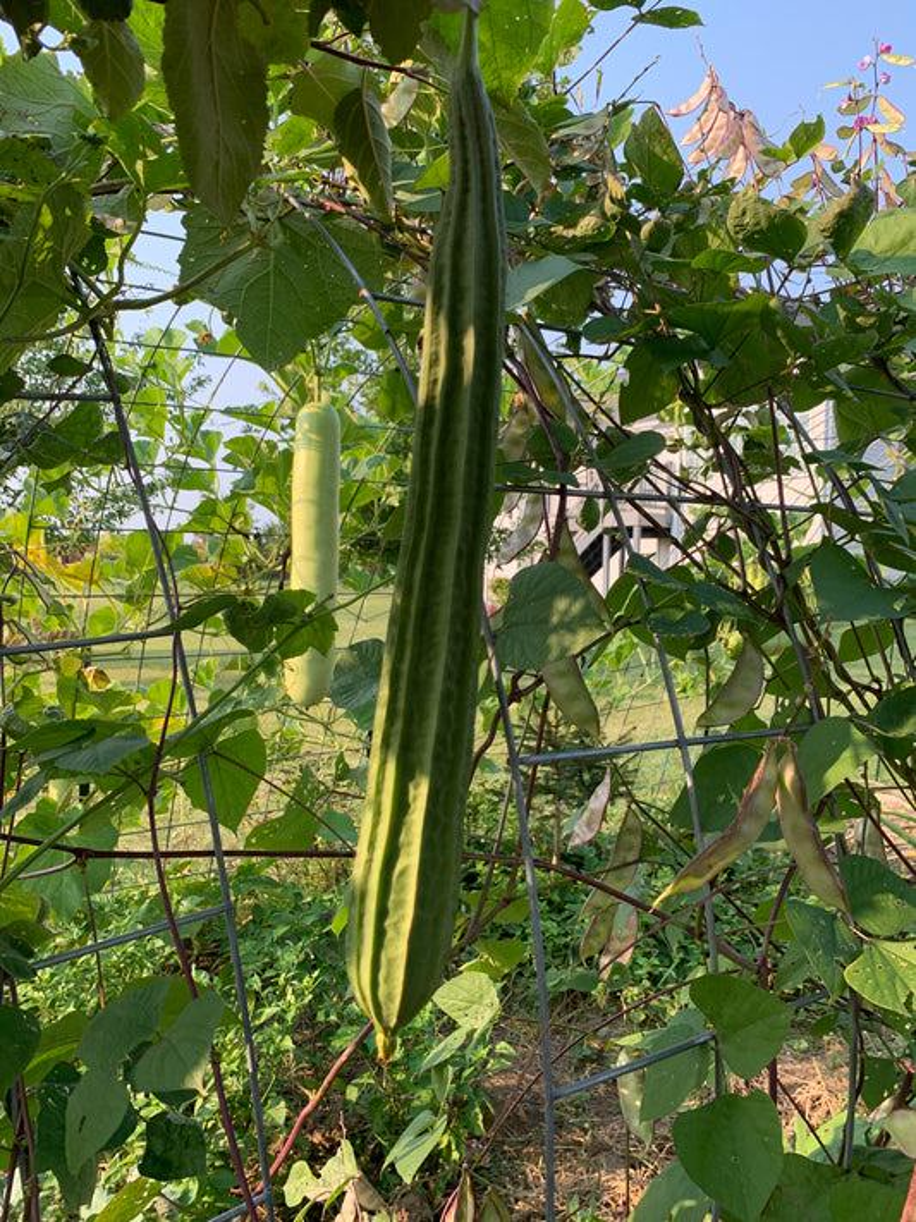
[request] Taking depth into account, what's the distance between the large green leaf seen at x=280, y=281 and the small green gourd seen at x=315, y=538? A rough figure will do. Don't use digits.
[reply] Thirty centimetres.
[request] Taking depth into account, what's the distance between pixel x=456, y=370 and the long green gourd seen at x=433, y=595? A rough figure will do. Don't use digits.
[reply] Eleven centimetres.
[request] Taking depth into account, what's the distance between pixel x=585, y=160 and pixel x=356, y=239? A rough figure will do. Don't use digits.
[reply] Twenty-one centimetres.
[request] I need to know which of the large green leaf seen at x=280, y=281 and the small green gourd seen at x=315, y=538 is farther from the camera.
[reply] The small green gourd.
[request] What's the camera depth reading for the long green gourd seen at x=433, y=595? A rough figure will do. Don't use digits.
[reply] Fifty-five centimetres.
[request] Estimate the distance from the camera to pixel x=365, y=234. A rough figure will do. Don't use digits.
[reply] Eighty-six centimetres.
